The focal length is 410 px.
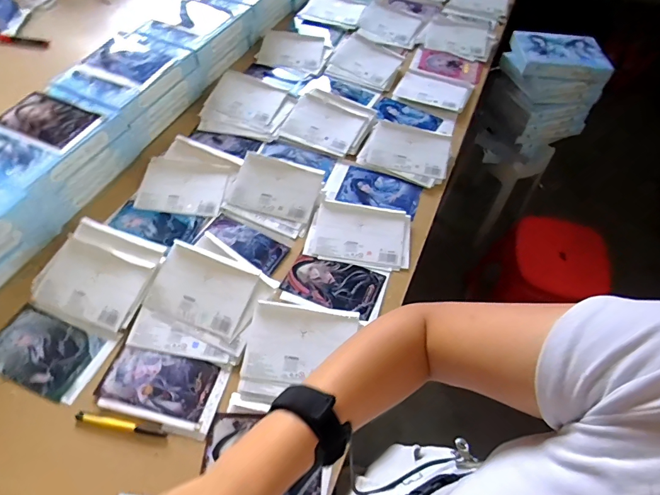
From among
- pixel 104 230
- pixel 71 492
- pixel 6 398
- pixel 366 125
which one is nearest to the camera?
pixel 71 492

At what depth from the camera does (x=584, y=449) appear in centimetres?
20.1

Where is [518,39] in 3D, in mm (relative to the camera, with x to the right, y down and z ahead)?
(569, -626, 1204)

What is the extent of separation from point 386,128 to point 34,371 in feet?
2.668

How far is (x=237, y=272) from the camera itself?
2.374 feet

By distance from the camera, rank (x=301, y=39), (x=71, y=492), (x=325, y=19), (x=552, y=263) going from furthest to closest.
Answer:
(x=552, y=263), (x=325, y=19), (x=301, y=39), (x=71, y=492)

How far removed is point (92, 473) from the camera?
1.949 ft

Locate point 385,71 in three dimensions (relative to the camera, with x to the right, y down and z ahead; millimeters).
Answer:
(156, -485, 1119)

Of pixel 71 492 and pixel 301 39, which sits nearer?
pixel 71 492

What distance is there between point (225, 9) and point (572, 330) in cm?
117.8

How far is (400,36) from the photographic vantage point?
1.227 meters

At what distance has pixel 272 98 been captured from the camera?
40.24 inches

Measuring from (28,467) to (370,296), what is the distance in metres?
0.567

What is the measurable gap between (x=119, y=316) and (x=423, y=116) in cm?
80.5

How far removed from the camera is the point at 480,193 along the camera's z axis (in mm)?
1487

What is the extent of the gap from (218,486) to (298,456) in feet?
0.170

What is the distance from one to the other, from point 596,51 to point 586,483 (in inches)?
53.26

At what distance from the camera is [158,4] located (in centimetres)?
142.8

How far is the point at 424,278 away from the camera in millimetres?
1828

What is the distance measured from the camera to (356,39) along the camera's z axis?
1165 mm

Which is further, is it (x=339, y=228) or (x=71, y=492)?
(x=339, y=228)

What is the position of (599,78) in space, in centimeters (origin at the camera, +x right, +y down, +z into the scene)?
(77.3, -48.3, 113.4)

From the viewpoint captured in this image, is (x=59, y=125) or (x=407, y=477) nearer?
(x=407, y=477)
